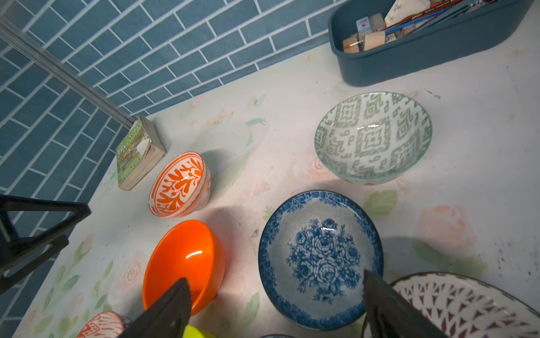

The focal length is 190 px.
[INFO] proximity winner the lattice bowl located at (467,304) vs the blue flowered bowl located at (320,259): the lattice bowl
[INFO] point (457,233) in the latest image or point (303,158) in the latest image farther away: point (303,158) in the latest image
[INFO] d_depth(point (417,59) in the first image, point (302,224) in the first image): 45 mm
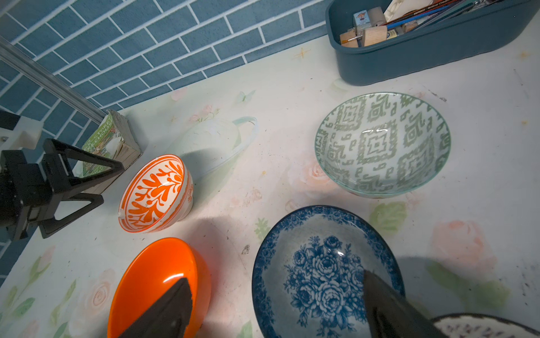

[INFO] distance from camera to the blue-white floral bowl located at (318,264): 200 mm
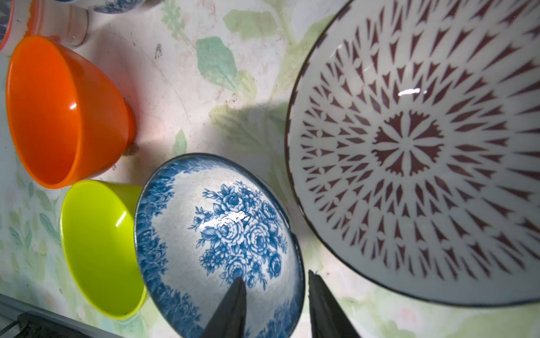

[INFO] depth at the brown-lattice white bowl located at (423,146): 105 mm
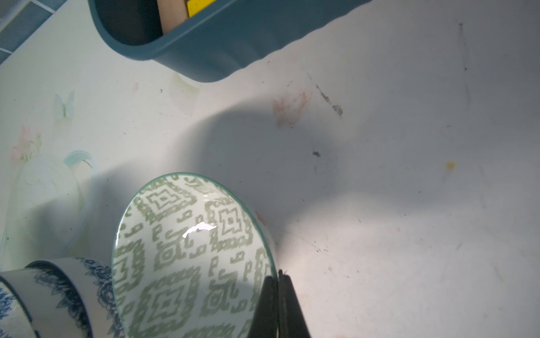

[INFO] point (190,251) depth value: 133 mm
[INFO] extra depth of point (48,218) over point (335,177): 117 mm
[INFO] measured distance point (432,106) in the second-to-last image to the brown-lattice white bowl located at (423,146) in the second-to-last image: 19 mm
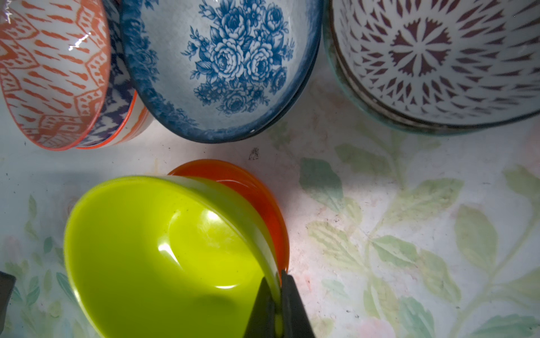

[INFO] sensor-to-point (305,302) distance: 183 mm
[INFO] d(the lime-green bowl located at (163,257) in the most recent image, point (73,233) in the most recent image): 51 mm
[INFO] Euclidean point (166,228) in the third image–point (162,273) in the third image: 30 mm
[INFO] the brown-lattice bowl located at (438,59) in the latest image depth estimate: 120 mm
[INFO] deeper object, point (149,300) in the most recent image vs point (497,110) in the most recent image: point (149,300) in the most recent image
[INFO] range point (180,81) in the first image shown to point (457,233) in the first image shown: 717 mm
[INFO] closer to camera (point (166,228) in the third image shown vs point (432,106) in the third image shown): point (432,106) in the third image shown
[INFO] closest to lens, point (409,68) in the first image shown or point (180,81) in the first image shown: point (409,68) in the first image shown
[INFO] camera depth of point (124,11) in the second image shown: 428 mm
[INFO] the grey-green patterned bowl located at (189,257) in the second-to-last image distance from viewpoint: 132 mm
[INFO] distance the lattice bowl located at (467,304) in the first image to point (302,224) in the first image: 147 mm
